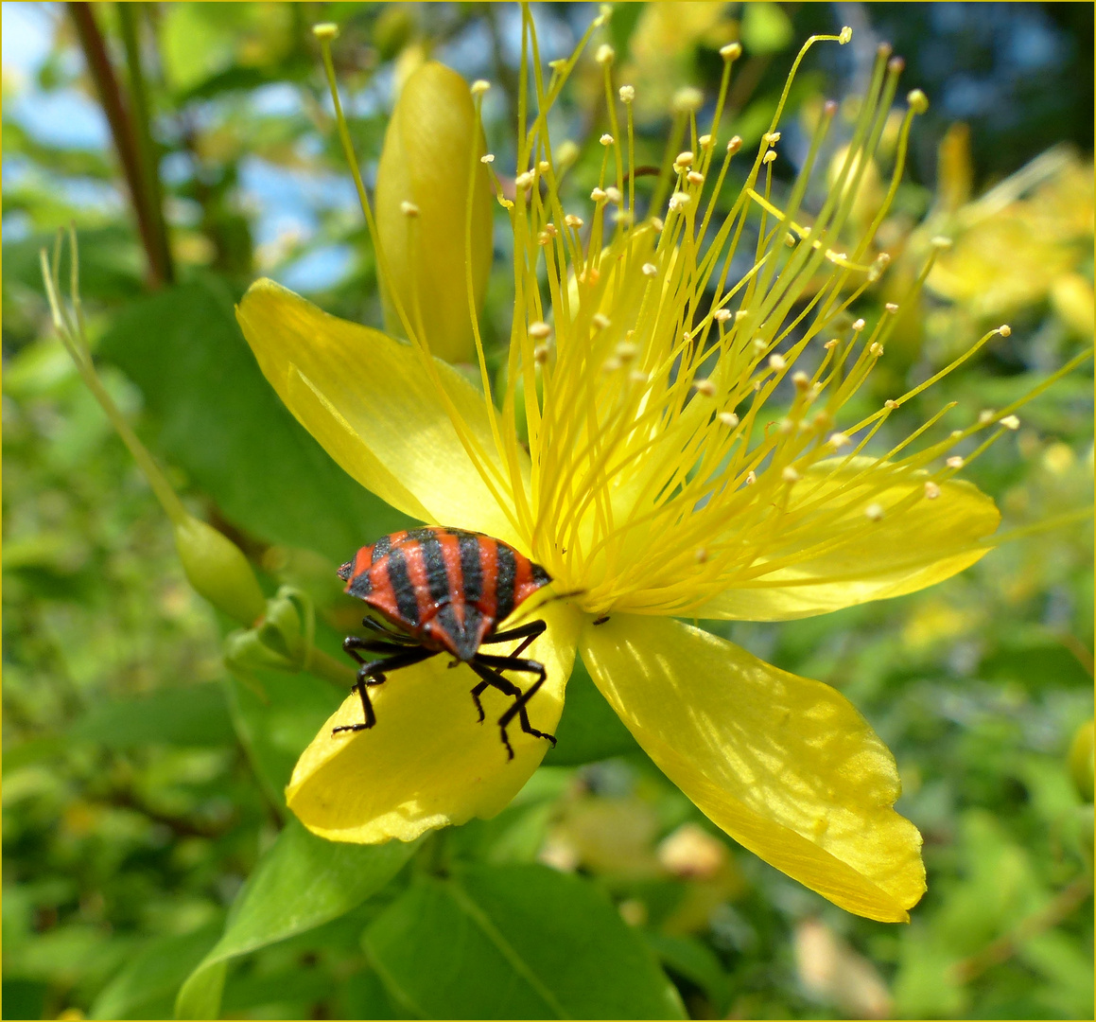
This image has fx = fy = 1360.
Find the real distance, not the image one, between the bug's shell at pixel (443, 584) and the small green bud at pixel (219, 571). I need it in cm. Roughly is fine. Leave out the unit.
1
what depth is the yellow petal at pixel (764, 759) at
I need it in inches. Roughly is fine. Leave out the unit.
2
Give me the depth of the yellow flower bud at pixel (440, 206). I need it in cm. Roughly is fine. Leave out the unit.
6
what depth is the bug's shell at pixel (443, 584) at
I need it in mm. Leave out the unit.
47
